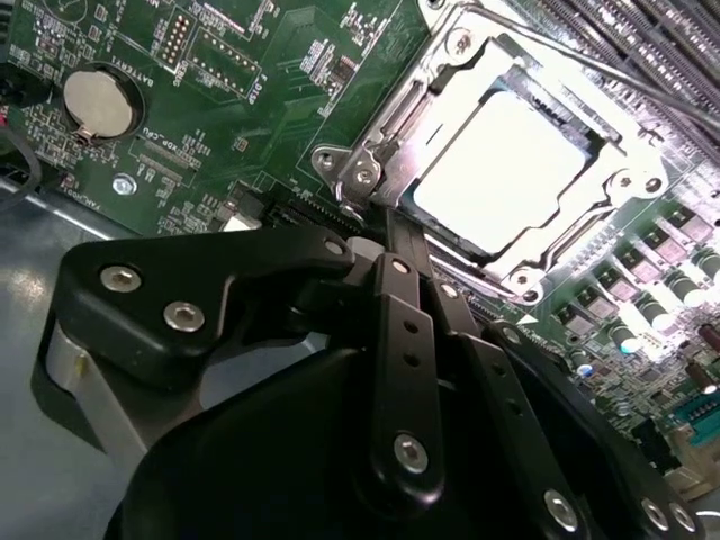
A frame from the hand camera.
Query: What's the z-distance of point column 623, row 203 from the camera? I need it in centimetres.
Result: 14.8 cm
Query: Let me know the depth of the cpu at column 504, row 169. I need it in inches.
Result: 5.5 in
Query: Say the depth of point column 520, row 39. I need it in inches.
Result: 4.9 in
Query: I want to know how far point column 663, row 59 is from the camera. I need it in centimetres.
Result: 12.6 cm
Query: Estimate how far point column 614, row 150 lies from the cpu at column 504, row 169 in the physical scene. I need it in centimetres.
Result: 3.4 cm
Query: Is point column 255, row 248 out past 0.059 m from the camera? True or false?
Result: true
